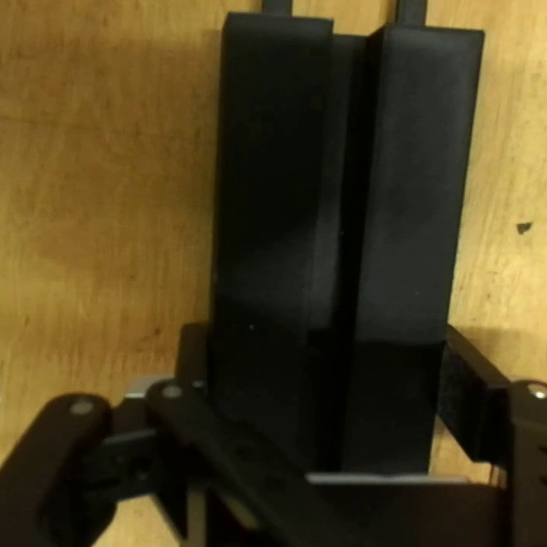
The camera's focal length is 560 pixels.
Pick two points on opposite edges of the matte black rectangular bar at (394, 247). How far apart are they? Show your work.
Physical size ~ 2.5 cm
Endpoints: (361, 243), (455, 255)
Apparent size = sqrt((455 - 361)**2 + (255 - 243)**2) = 95 px
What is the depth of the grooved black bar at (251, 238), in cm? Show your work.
Physical size ~ 2.5 cm
Endpoints: (215, 237), (316, 241)
Apparent size = sqrt((316 - 215)**2 + (241 - 237)**2) = 101 px
Depth = focal length * physical size / apparent size = 560 * 2.5 / 101 = 13.9 cm
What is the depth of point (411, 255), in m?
0.143
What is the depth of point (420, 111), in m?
0.135
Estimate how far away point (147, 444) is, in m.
0.114
